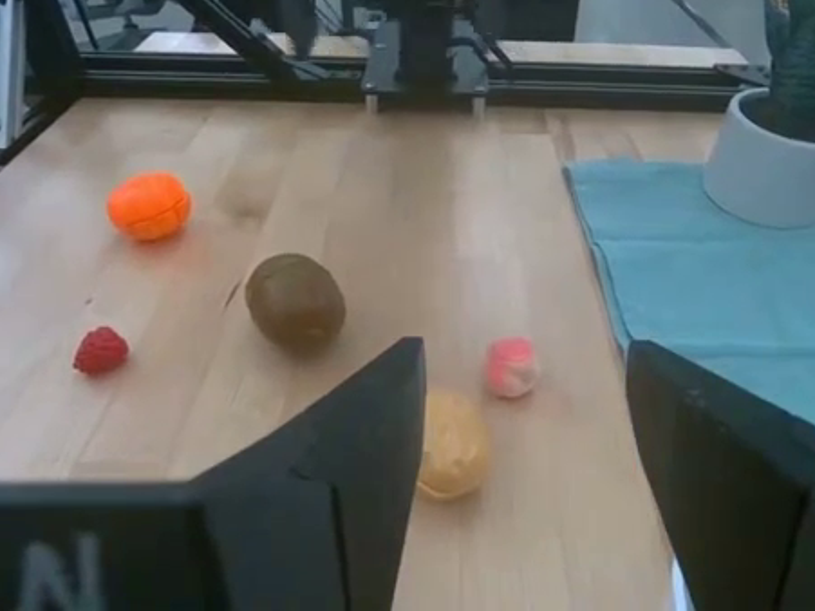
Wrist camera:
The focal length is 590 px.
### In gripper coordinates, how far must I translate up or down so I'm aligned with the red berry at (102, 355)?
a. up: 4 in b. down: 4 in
b.

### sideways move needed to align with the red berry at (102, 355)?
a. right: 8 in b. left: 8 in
b.

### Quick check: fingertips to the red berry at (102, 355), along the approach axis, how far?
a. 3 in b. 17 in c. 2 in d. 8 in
d.

